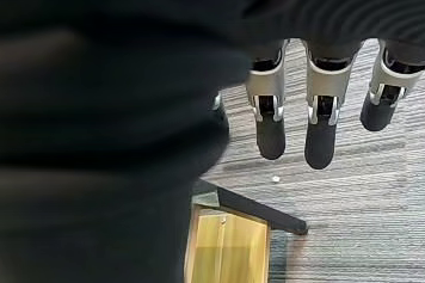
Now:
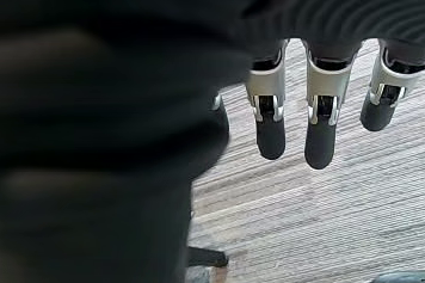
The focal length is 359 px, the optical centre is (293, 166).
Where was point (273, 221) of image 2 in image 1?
[359, 202]
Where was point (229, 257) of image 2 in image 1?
[309, 227]
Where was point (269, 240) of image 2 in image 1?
[351, 219]
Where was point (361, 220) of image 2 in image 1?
out of view
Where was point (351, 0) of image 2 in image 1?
on the gripper
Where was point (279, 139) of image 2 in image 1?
on the gripper
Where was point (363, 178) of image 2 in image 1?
out of view
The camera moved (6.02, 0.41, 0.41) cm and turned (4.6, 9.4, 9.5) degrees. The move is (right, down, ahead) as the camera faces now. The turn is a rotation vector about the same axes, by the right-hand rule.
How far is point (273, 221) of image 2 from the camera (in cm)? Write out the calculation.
Match in image 1: (359, 202)
Lens distortion: small
Corrected for the turn = (359, 202) rotated by (-4.6, -9.4, -9.5) degrees = (307, 224)
Parallax in x = 307 − 273 = 34 px
Pixels from centre = 307 − 293 = 14 px
Depth = (focal length × move right − pixels from centre × move ahead) / parallax = (359 × 6.02 − 14 × 0.41) / 34 = (2161.18 − 5.74) / 34 = 2155.44 / 34 = 63.4 cm
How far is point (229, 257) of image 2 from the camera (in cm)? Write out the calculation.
Match in image 1: (309, 227)
Lens distortion: small
Corrected for the turn = (309, 227) rotated by (-4.6, -9.4, -9.5) degrees = (262, 259)
Parallax in x = 262 − 229 = 33 px
Pixels from centre = 262 − 293 = -31 px
Depth = (focal length × move right − pixels from centre × move ahead) / parallax = (359 × 6.02 − (-31) × 0.41) / 33 = (2161.18 − (-12.71)) / 33 = 2173.89 / 33 = 65.9 cm
